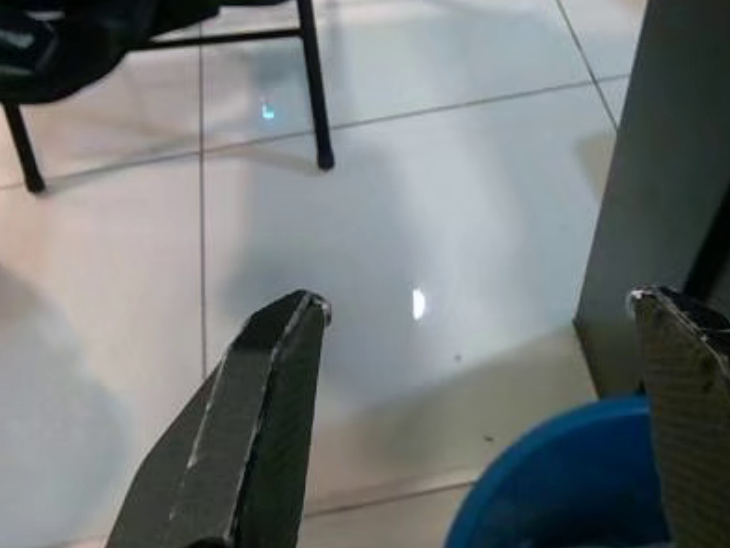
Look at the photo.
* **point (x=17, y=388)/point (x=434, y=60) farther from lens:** Point (x=434, y=60).
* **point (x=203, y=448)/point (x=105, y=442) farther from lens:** Point (x=105, y=442).
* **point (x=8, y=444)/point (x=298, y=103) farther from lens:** Point (x=298, y=103).
